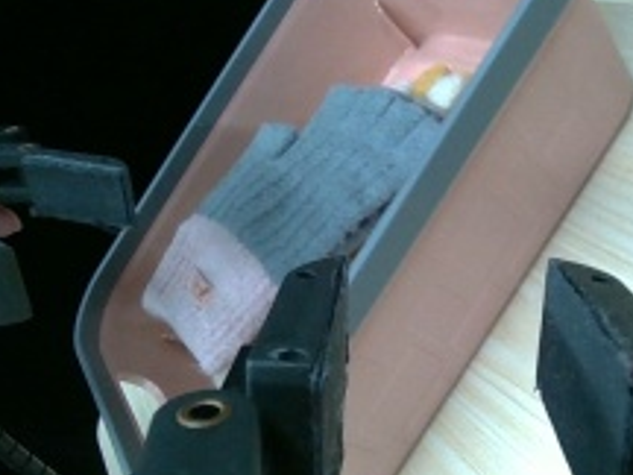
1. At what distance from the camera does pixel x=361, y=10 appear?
0.379 m
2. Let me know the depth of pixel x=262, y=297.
0.270 m
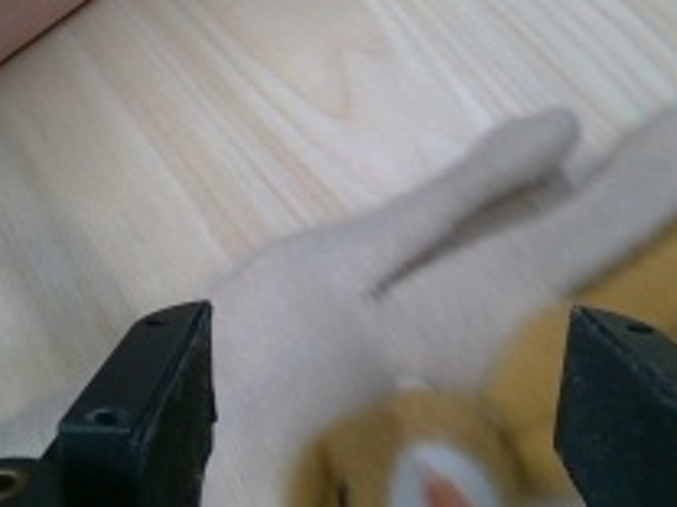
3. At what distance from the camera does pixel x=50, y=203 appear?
0.203 m
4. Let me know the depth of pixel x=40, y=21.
0.216 m
